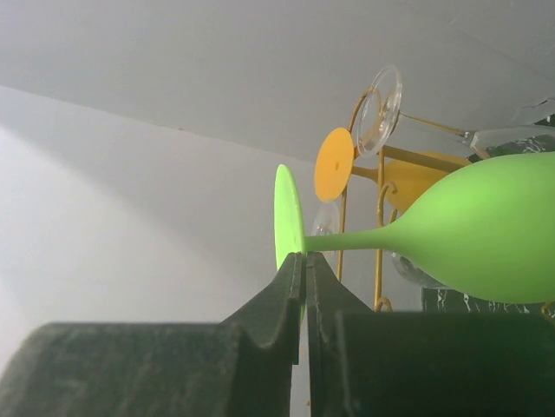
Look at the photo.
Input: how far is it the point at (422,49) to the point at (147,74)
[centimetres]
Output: 39.8 cm
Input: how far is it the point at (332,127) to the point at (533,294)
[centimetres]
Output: 52.5 cm
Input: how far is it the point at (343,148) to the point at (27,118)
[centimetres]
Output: 57.6 cm
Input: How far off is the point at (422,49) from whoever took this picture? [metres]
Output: 0.451 m
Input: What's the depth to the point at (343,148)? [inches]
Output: 14.0 in
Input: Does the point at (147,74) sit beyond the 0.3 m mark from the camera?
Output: Yes
